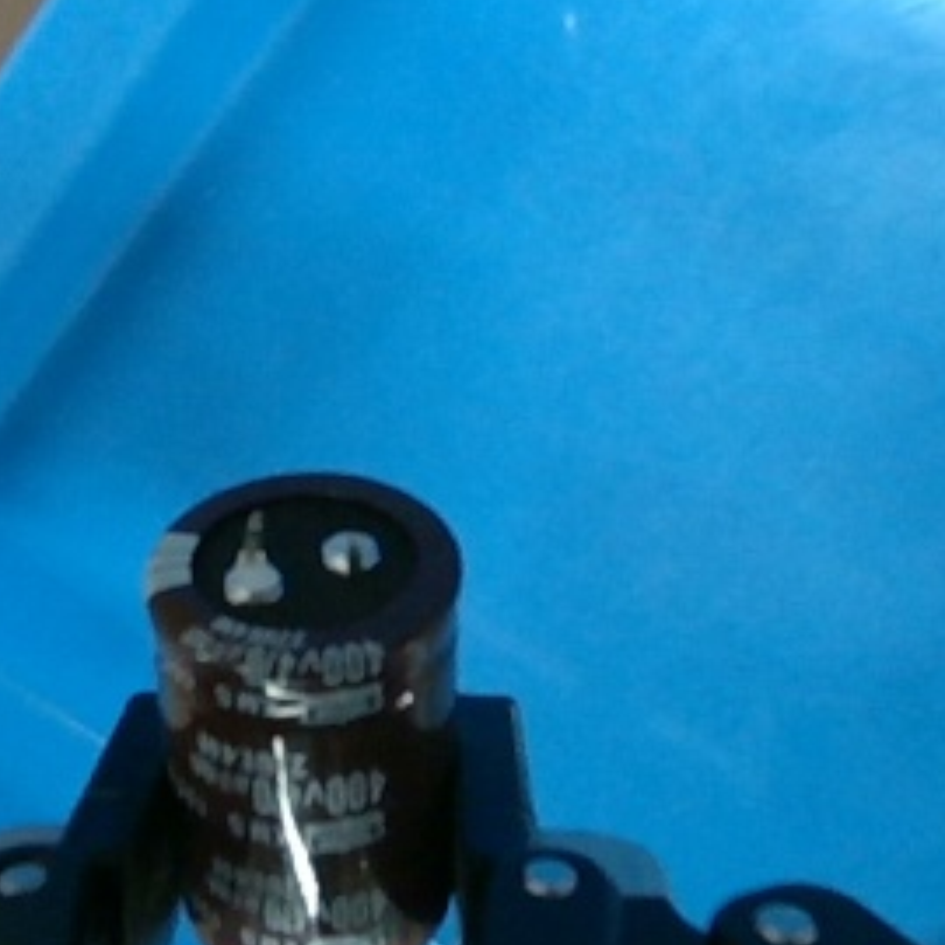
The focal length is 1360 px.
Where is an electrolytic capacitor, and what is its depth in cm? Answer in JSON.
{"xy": [302, 589], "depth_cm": 12.6}
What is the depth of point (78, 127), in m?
0.157
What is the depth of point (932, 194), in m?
0.186
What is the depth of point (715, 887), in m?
0.235
